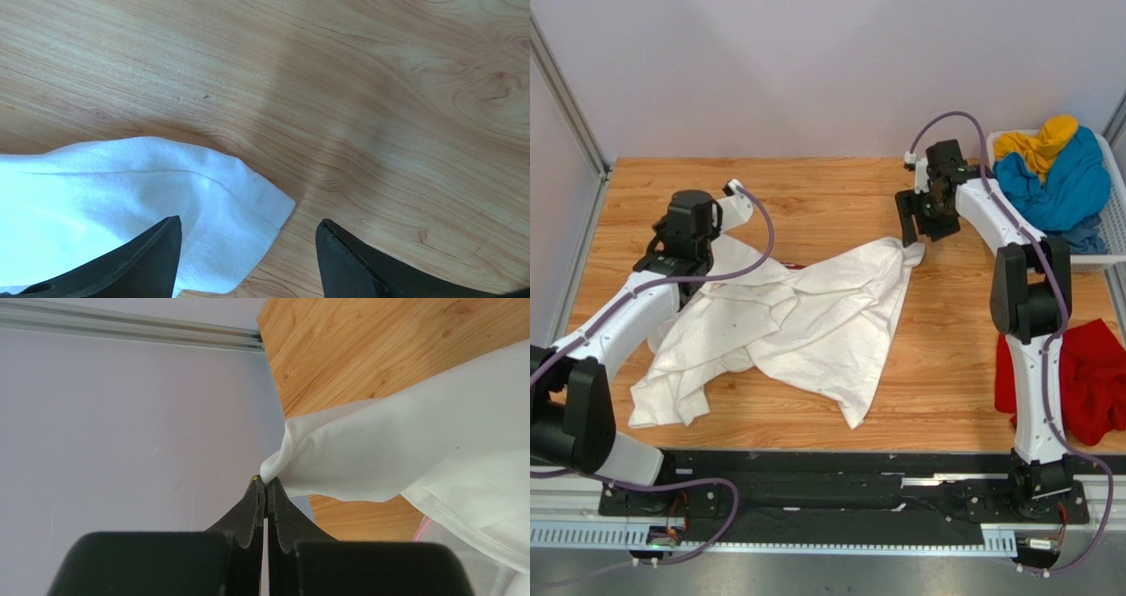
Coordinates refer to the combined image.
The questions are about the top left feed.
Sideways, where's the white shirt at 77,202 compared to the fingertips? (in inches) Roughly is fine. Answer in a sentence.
The left/right gap between the gripper fingers and the white shirt at 77,202 measures 3 inches to the left.
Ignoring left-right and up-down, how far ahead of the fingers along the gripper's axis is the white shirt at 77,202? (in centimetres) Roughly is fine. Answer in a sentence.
The forward offset of the white shirt at 77,202 from the gripper's fingertips along the tool axis is 2 centimetres.
